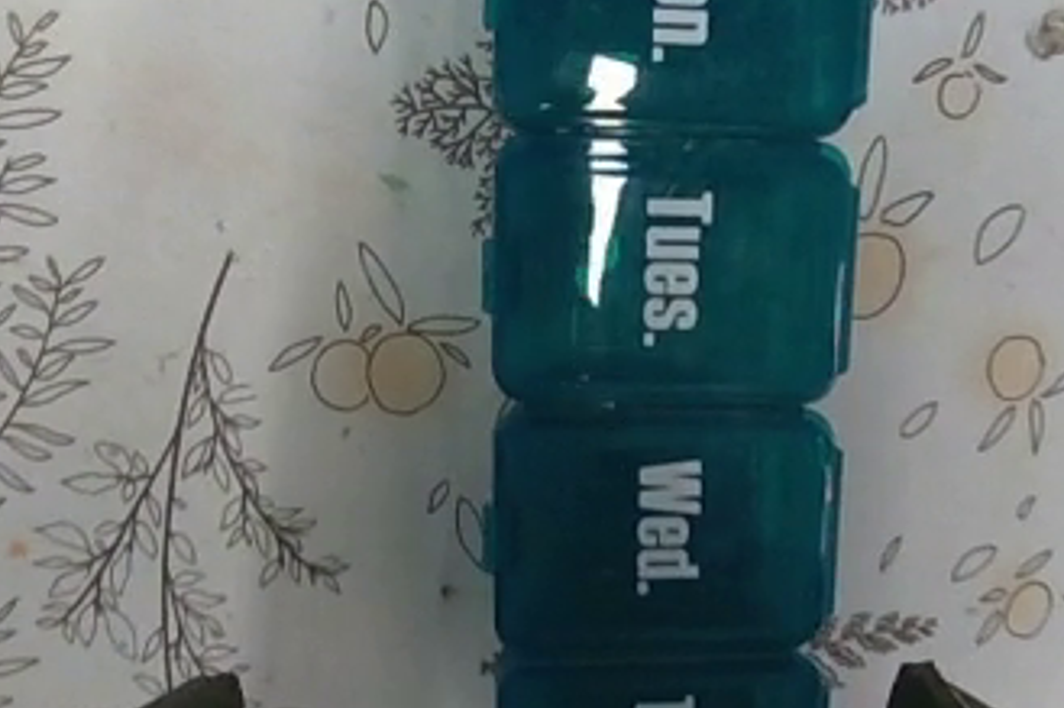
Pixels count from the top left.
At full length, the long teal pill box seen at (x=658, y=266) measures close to 0.040 meters.
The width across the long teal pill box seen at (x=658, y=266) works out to 0.028 meters.
